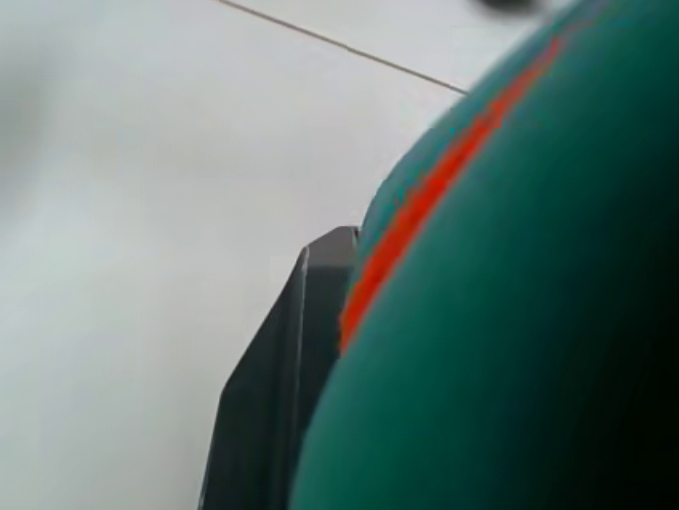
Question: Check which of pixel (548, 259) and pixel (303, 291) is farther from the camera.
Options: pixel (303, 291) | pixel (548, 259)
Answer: pixel (303, 291)

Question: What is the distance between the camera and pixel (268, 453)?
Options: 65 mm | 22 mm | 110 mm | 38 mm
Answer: 65 mm

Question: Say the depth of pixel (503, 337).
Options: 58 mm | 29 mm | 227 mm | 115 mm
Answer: 58 mm

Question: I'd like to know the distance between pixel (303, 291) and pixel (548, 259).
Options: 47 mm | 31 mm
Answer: 31 mm

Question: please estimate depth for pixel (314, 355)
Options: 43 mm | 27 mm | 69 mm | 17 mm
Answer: 69 mm

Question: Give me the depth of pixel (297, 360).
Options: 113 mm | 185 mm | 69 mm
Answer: 69 mm

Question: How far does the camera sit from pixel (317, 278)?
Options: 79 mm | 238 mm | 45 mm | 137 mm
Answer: 79 mm

